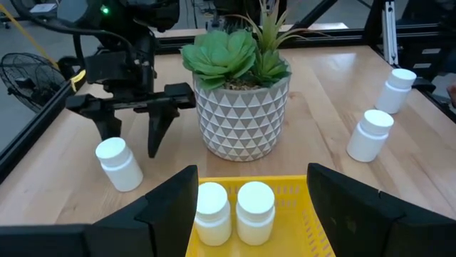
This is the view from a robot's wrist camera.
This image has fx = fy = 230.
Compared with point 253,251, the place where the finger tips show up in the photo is higher.
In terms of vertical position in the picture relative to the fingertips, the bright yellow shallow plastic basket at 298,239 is further down.
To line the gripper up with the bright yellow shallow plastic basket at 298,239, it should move 6.7 cm right and 14.7 cm down.
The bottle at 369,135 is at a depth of 30.7 cm.
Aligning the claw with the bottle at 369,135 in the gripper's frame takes 17.6 cm right and 5.4 cm down.
